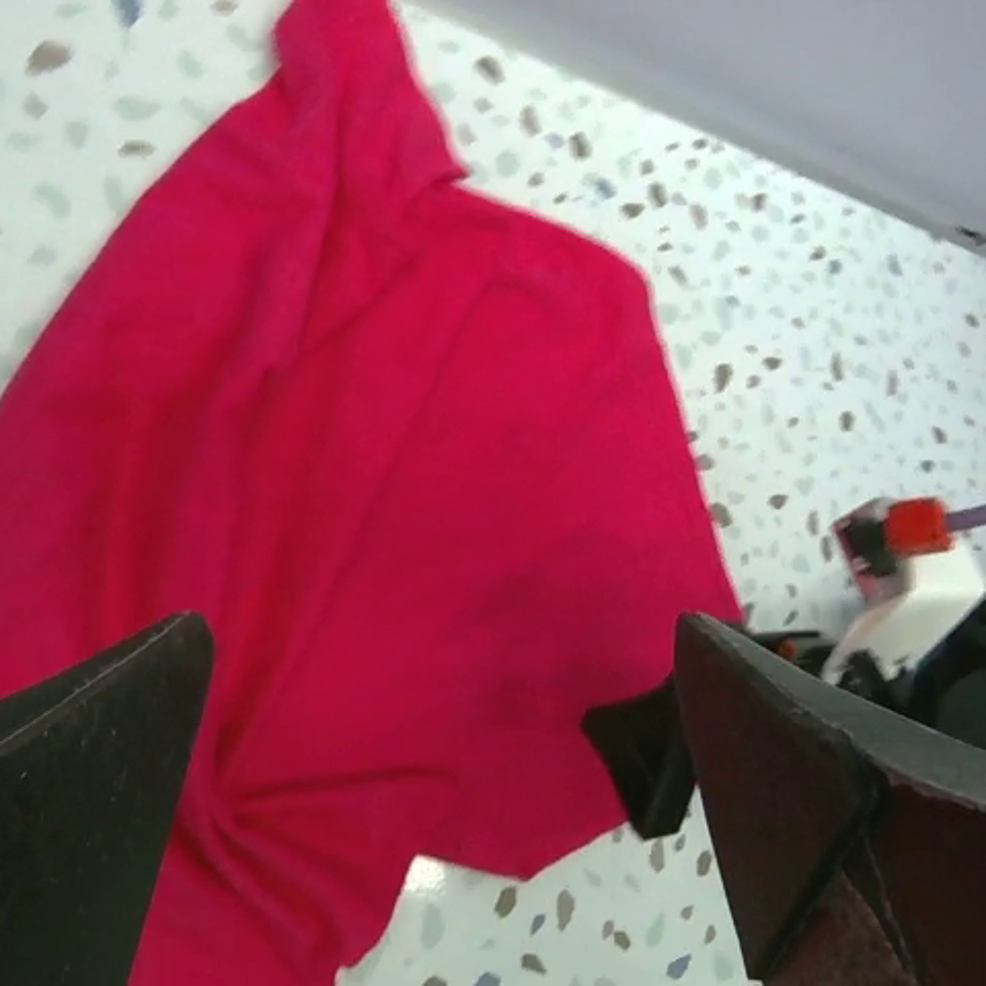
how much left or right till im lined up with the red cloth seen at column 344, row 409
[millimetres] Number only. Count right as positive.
-63
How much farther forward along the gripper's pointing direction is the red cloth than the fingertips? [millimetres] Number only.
235
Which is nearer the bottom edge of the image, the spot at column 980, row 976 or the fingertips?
the spot at column 980, row 976
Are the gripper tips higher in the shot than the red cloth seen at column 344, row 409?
no
